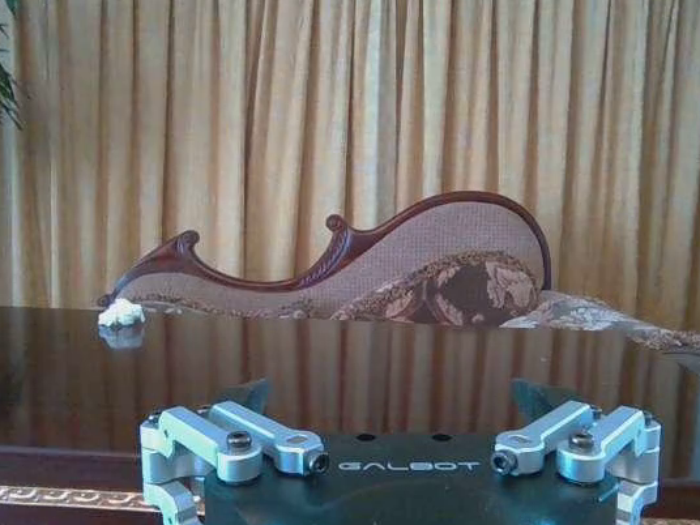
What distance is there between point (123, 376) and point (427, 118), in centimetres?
about 216.4 centimetres
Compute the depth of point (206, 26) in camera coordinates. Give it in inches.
about 95.4 inches
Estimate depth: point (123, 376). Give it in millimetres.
about 481 millimetres
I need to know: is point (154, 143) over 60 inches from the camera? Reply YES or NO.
YES
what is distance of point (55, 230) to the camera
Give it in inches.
about 97.6 inches
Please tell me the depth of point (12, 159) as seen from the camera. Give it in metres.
about 2.483 metres
